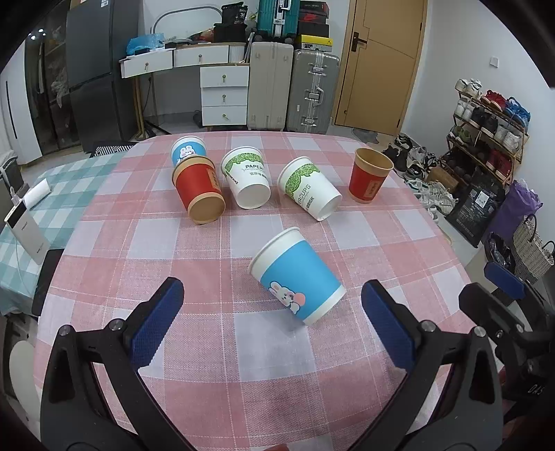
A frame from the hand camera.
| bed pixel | Not in the image |
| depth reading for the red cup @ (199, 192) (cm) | 27 |
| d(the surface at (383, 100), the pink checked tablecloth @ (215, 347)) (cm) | 264 |
